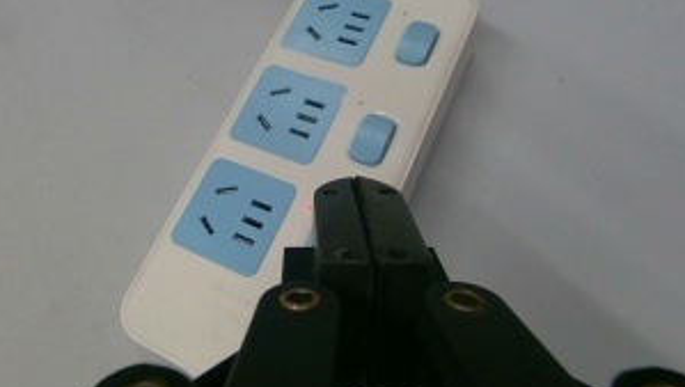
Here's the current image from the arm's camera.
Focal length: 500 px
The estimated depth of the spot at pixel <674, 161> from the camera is 0.181 m.
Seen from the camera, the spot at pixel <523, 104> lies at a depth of 0.200 m.
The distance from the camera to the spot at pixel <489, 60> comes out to 0.210 m.
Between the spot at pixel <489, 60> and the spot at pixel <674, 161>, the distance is 0.075 m.
